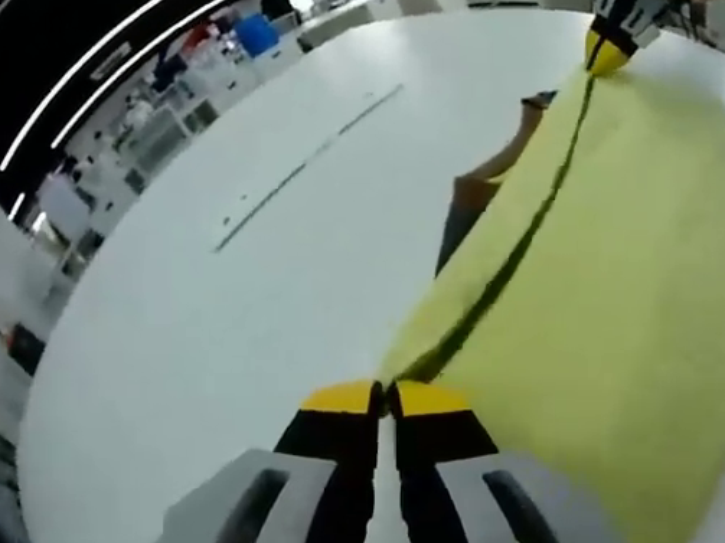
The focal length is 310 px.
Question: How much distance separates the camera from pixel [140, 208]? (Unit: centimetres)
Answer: 56 cm.

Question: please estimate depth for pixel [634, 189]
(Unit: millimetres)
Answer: 124 mm.

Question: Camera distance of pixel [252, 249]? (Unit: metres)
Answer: 0.25 m.

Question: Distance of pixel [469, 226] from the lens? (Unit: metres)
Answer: 0.17 m.

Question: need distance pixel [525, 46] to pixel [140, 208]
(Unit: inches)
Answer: 31 in.

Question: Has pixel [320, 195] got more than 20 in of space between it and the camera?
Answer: No.

